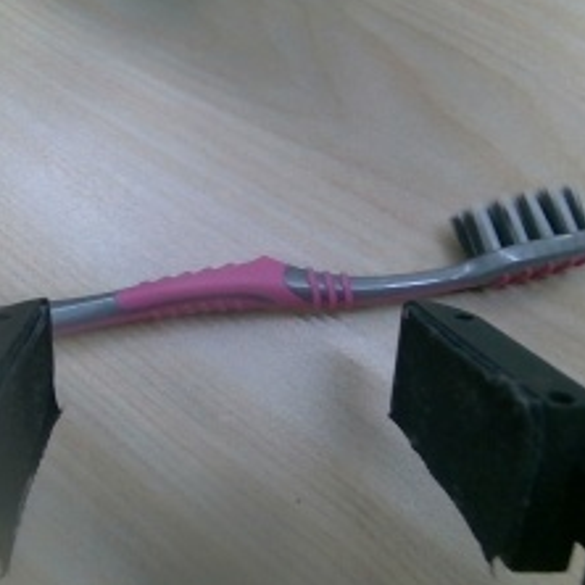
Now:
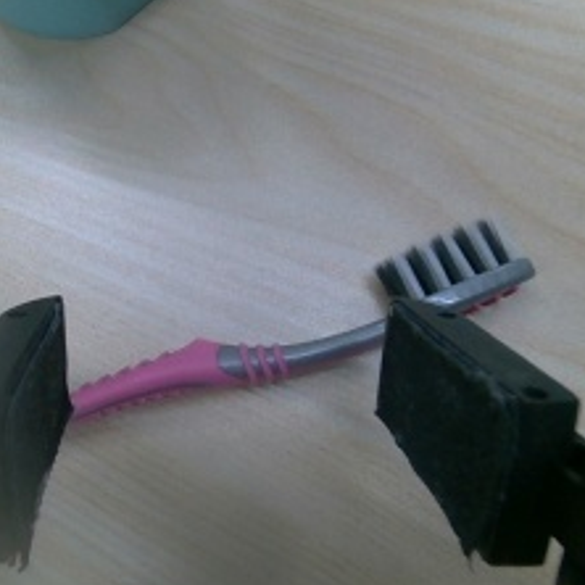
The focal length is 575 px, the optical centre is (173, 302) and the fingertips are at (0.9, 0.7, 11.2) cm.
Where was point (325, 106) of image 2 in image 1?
[421, 62]
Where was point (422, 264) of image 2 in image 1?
[503, 217]
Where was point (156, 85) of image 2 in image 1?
[255, 17]
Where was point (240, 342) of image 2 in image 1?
[307, 266]
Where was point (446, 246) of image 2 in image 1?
[528, 204]
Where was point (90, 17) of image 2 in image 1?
out of view
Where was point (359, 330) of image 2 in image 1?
[429, 273]
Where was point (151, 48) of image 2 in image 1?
out of view
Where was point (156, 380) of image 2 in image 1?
[218, 287]
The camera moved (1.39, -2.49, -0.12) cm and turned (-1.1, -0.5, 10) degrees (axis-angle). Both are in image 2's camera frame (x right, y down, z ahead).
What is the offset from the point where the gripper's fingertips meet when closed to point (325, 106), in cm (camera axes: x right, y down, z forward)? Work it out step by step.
Same point in image 1: (421, 62)
Lens distortion: small
Without the rotation = (421, 62) rotated by (1.1, 0.5, -10) degrees = (382, 8)
Disparity in y = 8 - 106 = -98 px
Pixels from centre = 8 - 302 = -294 px
Depth = (focal length * move down - pixels from centre * move ahead) / disparity = (575 * (-2.49) - (-294) * (-0.12)) / (-98) = (-1431.75 - 35.28) / (-98) = -1467.03 / (-98) = 15.0 cm
Right of the camera = (x - centre x) * depth / focal length = (325 - 173) * 15.0 / 575 = 4.0 cm
Down from the camera = (y - centre y) * depth / focal length = (106 - 302) * 15.0 / 575 = -5.1 cm
Offset = (right, down, depth) - fingertips = (4.0, -5.1, 15.0) - (0.9, 0.7, 11.2) = (3.1, -5.8, 3.8) cm
If I closed now, would that point be between the fingertips? no
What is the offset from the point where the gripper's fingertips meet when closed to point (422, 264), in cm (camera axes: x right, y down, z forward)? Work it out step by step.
Same point in image 1: (503, 217)
Lens distortion: small
Without the rotation = (503, 217) rotated by (1.1, 0.5, -10) degrees = (490, 148)
Disparity in y = 148 - 264 = -116 px
Pixels from centre = 148 - 302 = -154 px
Depth = (focal length * move down - pixels from centre * move ahead) / disparity = (575 * (-2.49) - (-154) * (-0.12)) / (-116) = (-1431.75 - 18.48) / (-116) = -1450.23 / (-116) = 12.5 cm
Right of the camera = (x - centre x) * depth / focal length = (422 - 173) * 12.5 / 575 = 5.4 cm
Down from the camera = (y - centre y) * depth / focal length = (264 - 302) * 12.5 / 575 = -0.8 cm
Offset = (right, down, depth) - fingertips = (5.4, -0.8, 12.5) - (0.9, 0.7, 11.2) = (4.5, -1.5, 1.3) cm
If I closed now, would that point be between the fingertips? no
